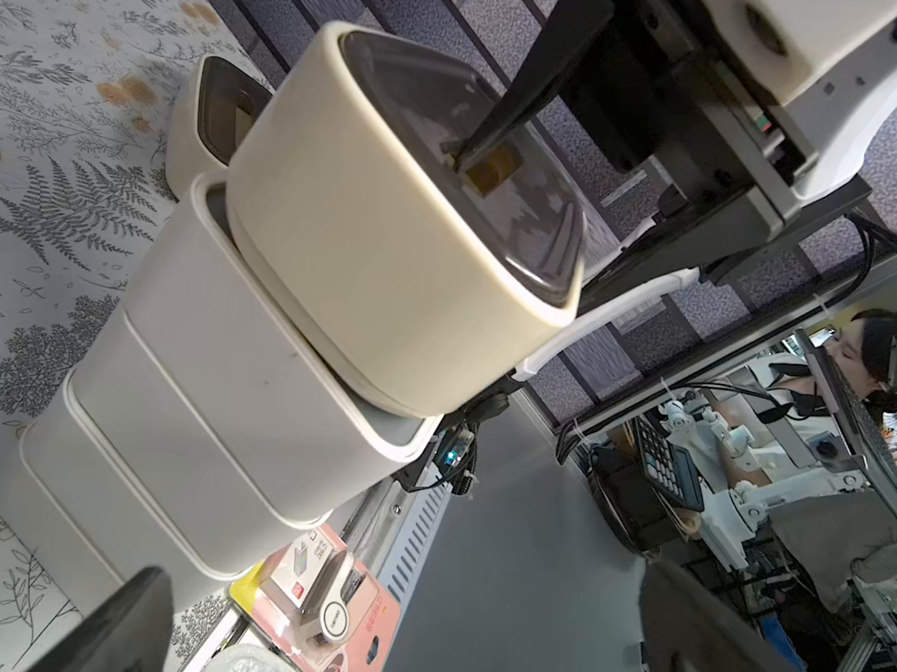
<question>how far left right up down to get on the dark brown slotted lid at x=429, y=119
Answer in inches.</question>
<answer>Right by 0.4 inches, up by 2.8 inches.</answer>
<question>Along the gripper's pointing direction, how far is the fingertip plane from the dark brown slotted lid at x=429, y=119? Answer in inches.</question>
<answer>3.7 inches.</answer>
